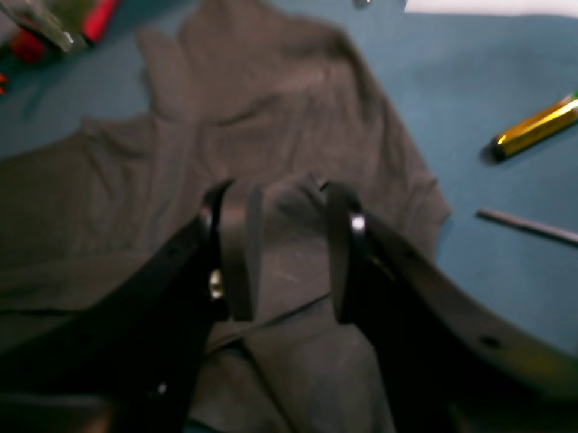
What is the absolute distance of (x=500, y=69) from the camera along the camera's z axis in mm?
211

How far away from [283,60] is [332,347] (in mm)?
235

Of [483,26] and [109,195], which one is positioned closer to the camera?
[483,26]

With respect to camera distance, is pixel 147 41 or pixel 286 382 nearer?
pixel 286 382

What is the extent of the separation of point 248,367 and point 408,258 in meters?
0.18

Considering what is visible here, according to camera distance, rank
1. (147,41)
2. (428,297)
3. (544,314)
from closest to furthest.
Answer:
(428,297), (544,314), (147,41)

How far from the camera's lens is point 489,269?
185 mm

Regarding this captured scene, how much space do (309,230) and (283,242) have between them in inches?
0.84

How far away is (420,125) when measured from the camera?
0.22m

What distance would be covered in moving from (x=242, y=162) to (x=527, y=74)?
8.12 inches

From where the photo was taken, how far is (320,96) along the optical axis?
0.26 m

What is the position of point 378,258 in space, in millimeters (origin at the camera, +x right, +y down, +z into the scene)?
(22, 10, 81)

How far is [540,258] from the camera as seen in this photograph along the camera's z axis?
0.18 meters

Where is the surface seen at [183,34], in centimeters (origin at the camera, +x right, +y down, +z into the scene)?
(-11.3, -19.5, 35.2)

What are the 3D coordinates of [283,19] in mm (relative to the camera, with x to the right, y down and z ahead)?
(-5, -178, 298)

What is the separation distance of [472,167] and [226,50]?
246 mm

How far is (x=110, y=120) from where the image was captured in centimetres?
37.3

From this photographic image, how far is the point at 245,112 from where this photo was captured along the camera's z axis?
28.9cm

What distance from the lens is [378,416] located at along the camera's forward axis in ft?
0.60

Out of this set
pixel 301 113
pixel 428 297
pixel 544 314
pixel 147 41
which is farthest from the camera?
pixel 147 41

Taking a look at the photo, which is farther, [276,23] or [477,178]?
[276,23]

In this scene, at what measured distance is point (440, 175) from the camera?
0.686 feet

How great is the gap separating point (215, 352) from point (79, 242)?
0.21 m
